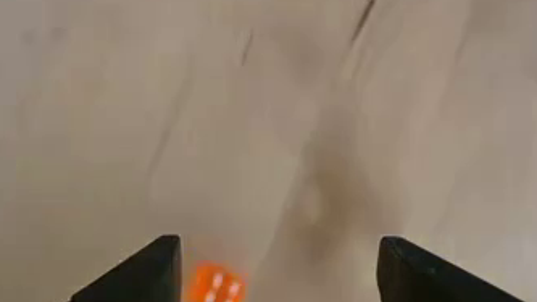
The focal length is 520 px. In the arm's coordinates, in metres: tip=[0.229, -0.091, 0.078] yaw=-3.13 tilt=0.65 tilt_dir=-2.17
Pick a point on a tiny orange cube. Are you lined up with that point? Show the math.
Tiny orange cube: pixel (218, 289)
Going straight down, the gripper lands at: (169, 260)
Error right in the picture: about 0.018 m
Error up in the picture: about -0.010 m
Picture right, in the arm's axes = (cos(yaw), sin(yaw)) = (cos(-3.13), sin(-3.13)) = (-1.000, -0.012)
Picture up, in the arm's axes = (-sin(yaw), cos(yaw)) = (0.012, -1.000)
Move = error right * picture right + error up * picture up = 0.018 * (-1.000, -0.012) + (-0.010) * (0.012, -1.000) = (-0.018, 0.010) m
Target = tip + move = (0.229, -0.091) + (-0.018, 0.010) = (0.211, -0.081) m
Length of the move = sqrt((-0.018)^2 + 0.010^2) = 0.021 m
Lined up (within 0.02 m)? 0.021 >= 0.02, so no
